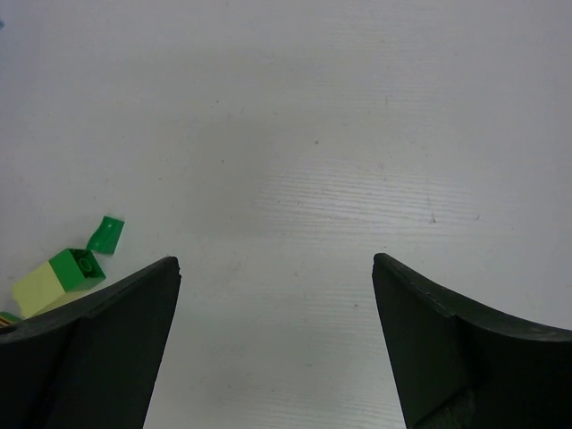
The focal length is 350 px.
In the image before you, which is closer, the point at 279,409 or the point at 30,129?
the point at 279,409

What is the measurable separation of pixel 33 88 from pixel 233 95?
0.202m

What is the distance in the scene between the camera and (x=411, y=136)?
1.053 feet

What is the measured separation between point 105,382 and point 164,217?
0.807 feet

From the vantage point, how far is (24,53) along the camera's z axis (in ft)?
1.159

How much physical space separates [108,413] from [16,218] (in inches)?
12.66

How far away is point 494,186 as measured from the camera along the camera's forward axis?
1.019 ft

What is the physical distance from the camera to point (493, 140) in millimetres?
316

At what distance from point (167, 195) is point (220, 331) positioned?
0.131 meters

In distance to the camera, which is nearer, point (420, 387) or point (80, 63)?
point (420, 387)

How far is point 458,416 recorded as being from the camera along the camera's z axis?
7.7 cm

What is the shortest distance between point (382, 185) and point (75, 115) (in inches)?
11.87

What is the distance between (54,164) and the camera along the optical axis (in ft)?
1.099

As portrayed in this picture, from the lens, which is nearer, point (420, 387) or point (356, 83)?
point (420, 387)

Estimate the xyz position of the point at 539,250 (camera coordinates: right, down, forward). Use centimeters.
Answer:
(21.7, 2.9, 30.1)

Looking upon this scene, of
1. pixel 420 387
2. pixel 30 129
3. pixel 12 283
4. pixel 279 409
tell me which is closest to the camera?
pixel 420 387

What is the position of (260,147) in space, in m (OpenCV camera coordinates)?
(-0.025, -0.064, 0.327)

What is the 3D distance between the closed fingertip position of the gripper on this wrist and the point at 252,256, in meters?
0.167

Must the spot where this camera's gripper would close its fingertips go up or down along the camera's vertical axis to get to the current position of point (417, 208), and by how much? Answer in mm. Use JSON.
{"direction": "up", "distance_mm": 27}

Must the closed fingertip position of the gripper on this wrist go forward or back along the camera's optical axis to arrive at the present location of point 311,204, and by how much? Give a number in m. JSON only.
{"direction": "forward", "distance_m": 0.168}

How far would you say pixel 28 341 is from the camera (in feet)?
0.212

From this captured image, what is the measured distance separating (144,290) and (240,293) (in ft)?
0.658

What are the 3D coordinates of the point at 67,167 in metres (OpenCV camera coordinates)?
(-0.210, -0.047, 0.334)

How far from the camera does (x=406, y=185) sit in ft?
1.033

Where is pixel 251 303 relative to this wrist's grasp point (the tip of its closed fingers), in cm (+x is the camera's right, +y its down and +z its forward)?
(-2.6, 5.6, 15.8)

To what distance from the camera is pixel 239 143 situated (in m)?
0.328

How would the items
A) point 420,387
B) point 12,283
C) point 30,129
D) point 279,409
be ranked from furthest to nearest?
1. point 30,129
2. point 12,283
3. point 279,409
4. point 420,387
